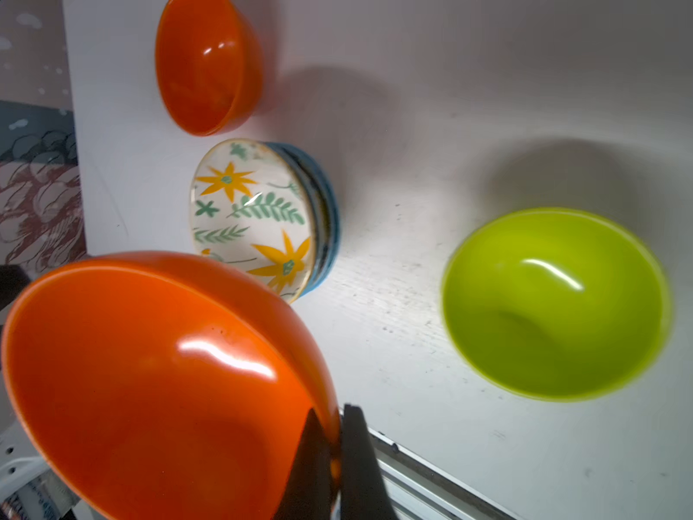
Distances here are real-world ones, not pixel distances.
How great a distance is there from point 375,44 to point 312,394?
252 millimetres

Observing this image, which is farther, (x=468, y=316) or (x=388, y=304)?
(x=388, y=304)

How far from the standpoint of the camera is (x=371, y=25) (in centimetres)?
23.2

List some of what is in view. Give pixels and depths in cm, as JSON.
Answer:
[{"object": "tilted orange bowl", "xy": [150, 382], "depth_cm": 11.1}]

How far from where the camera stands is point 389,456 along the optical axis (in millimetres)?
316

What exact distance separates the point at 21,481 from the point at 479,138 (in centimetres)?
52.3

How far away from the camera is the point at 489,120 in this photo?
0.700ft

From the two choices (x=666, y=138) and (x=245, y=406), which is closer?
(x=245, y=406)

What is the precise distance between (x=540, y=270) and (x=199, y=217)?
0.259m

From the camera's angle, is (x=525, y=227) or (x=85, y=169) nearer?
(x=525, y=227)

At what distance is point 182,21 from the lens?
0.813 ft

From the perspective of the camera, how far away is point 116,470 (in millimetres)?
100

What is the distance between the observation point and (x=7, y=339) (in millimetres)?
82

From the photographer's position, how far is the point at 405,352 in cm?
28.1

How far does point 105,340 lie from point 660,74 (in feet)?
0.994

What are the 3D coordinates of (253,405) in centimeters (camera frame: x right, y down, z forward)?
(-3.8, 5.5, 11.7)

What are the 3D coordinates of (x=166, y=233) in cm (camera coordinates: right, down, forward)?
(-25.3, -3.4, 39.7)

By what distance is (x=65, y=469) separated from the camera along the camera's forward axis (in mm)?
91
